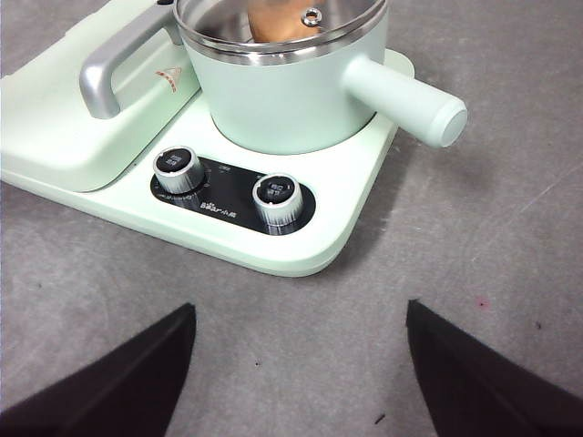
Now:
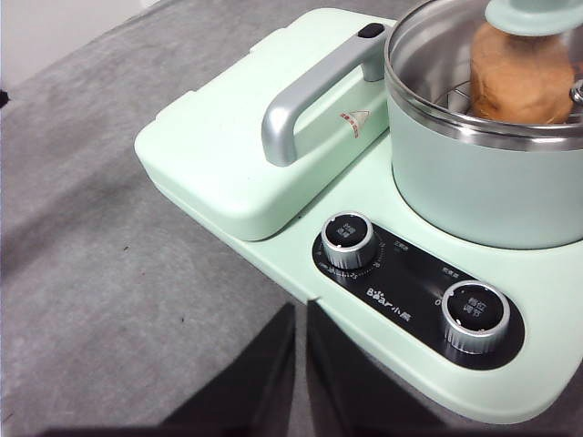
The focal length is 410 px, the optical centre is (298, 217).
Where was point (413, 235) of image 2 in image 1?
[232, 158]
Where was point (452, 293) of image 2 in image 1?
[259, 185]
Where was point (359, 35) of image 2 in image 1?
[158, 3]
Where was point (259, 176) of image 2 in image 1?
[87, 131]
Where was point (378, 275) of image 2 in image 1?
[208, 191]
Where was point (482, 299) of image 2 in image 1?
[280, 183]
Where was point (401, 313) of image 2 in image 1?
[229, 213]
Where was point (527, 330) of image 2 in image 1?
[317, 202]
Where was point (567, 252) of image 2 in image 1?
[339, 147]
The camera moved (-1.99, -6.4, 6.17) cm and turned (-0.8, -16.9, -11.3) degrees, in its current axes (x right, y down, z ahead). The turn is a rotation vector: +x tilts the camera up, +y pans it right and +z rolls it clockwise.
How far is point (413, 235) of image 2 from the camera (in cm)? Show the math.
Same point in image 1: (232, 158)
Lens distortion: small
Without the rotation = (232, 158) rotated by (0.8, 16.9, 11.3) degrees = (367, 152)
Parallax in y = 152 - 235 = -83 px
Pixels from centre = 152 - 217 = -65 px
Depth = (focal length · move down - pixels from centre · move ahead) / parallax = (410 · (-6.4) - (-65) · 6.17) / (-83) = (-2624 - (-401.05)) / (-83) = -2222.95 / (-83) = 26.8 cm
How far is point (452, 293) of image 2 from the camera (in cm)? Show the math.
Same point in image 1: (259, 185)
Lens distortion: small
Without the rotation = (259, 185) rotated by (0.8, 16.9, 11.3) degrees = (388, 184)
Parallax in y = 184 - 293 = -109 px
Pixels from centre = 184 - 217 = -33 px
Depth = (focal length · move down - pixels from centre · move ahead) / parallax = (410 · (-6.4) - (-33) · 6.17) / (-109) = (-2624 - (-203.61)) / (-109) = -2420.39 / (-109) = 22.2 cm
